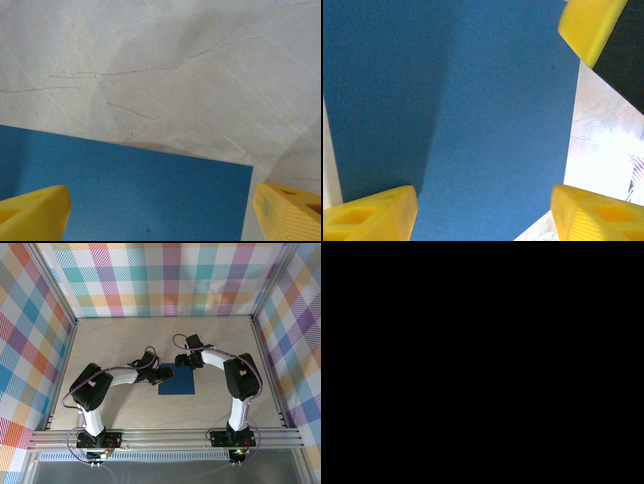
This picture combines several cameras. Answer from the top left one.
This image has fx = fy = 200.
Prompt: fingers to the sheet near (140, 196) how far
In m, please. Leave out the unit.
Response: 0.021

